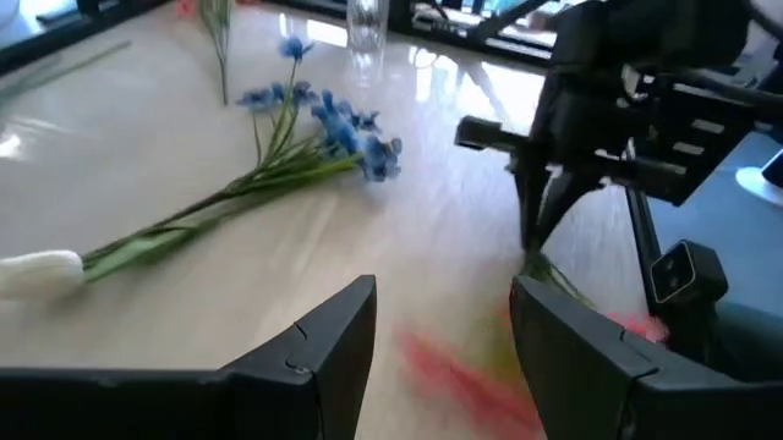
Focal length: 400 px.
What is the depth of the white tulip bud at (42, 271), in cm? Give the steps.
Real size: about 3.1 cm
Endpoints: (42, 252), (42, 298)
Size in pixels = 298 - 252 = 46 px
Distance = focal length * real size / size in pixels = 400 * 3.1 / 46 = 27.0 cm
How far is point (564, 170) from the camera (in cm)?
34.2
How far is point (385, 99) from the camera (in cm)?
52.4
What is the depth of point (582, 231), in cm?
40.4
